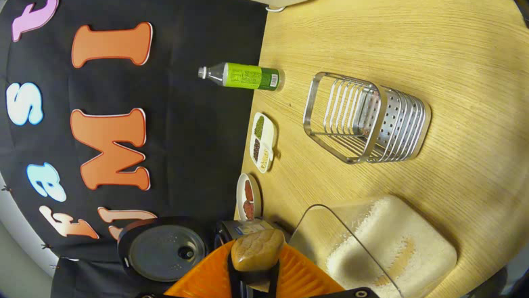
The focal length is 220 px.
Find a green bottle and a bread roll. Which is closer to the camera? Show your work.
Green bottle: at (242, 77), depth ≈ 45.4 cm
Bread roll: at (256, 250), depth ≈ 10.6 cm
Depths: 10.6 < 45.4
Closer: bread roll
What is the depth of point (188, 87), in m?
0.670
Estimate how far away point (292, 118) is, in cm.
45.4
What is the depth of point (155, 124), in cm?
68.7
